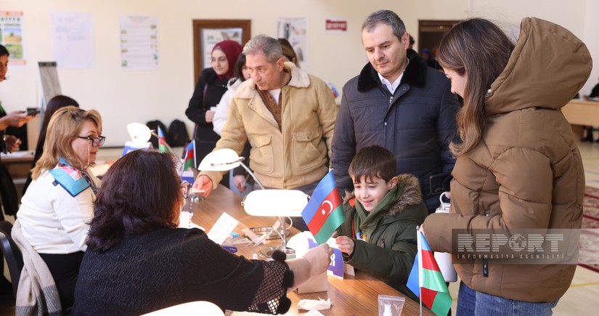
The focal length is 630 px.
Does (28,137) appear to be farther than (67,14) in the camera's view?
No

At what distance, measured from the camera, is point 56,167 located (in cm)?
293

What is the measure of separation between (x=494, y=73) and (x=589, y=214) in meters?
5.29

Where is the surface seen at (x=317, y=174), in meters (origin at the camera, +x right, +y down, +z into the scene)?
(0.11, 0.10, 3.66)

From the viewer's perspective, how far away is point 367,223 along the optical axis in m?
2.57

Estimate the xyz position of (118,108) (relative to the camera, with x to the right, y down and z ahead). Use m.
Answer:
(-3.10, -0.85, 10.80)

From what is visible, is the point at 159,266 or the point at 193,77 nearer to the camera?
the point at 159,266

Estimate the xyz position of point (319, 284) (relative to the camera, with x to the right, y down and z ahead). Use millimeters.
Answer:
(73, 451, 2248)

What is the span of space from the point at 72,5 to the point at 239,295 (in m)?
9.68

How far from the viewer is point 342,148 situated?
316cm

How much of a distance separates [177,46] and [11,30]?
264cm

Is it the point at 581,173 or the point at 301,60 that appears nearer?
the point at 581,173

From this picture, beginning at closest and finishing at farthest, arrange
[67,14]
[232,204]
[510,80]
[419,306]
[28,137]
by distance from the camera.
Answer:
[510,80] → [419,306] → [232,204] → [28,137] → [67,14]

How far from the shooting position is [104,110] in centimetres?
1072

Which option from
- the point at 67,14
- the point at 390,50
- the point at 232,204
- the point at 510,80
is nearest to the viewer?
the point at 510,80

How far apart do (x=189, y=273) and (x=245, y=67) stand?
3.19 metres

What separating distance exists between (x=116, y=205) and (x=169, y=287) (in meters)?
0.28

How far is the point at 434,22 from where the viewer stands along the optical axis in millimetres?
12492

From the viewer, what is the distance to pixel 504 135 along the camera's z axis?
173 cm

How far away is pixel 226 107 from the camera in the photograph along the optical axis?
15.6 ft

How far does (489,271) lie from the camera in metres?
1.86

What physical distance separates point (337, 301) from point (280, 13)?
9821 millimetres

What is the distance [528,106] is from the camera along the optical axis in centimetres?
171
